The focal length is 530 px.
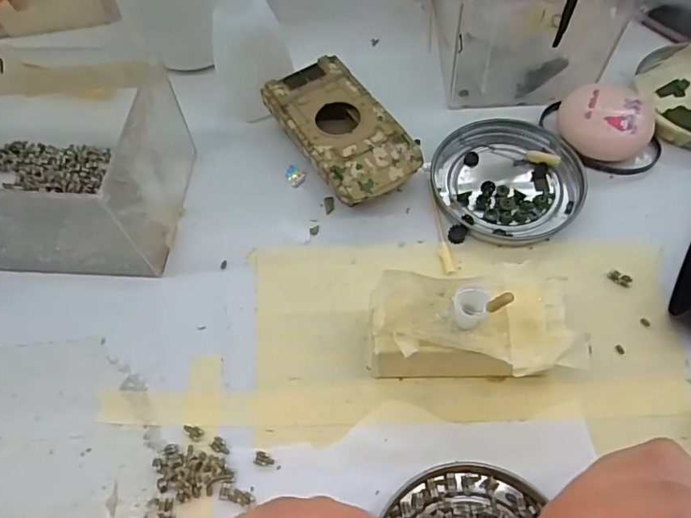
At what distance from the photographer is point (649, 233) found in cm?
26.8

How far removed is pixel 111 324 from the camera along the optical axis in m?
0.262

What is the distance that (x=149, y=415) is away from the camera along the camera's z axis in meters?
0.239

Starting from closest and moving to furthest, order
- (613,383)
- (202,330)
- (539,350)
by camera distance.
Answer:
(539,350) → (613,383) → (202,330)

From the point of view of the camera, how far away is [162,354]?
0.829ft

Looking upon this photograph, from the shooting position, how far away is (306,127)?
28.7 cm

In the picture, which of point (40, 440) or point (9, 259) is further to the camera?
point (9, 259)

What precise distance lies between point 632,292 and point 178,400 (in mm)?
219

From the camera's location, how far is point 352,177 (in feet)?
0.886

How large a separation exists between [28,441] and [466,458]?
191mm

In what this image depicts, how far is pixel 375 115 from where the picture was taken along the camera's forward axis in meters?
0.289

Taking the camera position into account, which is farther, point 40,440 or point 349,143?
point 349,143

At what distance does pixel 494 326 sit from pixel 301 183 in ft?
0.455

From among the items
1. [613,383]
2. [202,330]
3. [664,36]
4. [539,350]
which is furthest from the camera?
[664,36]

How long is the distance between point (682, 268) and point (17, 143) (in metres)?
0.367

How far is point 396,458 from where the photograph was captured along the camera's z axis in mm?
221

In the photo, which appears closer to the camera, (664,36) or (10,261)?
(10,261)

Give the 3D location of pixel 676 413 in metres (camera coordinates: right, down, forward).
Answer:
(0.142, 0.066, 0.224)

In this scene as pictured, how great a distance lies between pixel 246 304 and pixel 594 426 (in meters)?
0.166

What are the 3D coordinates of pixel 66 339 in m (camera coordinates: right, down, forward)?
(-0.136, 0.039, 0.260)

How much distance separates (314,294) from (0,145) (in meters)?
0.215

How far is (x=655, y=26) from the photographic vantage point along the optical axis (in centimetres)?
33.6

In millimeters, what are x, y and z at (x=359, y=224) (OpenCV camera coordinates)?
(8, -19, 283)
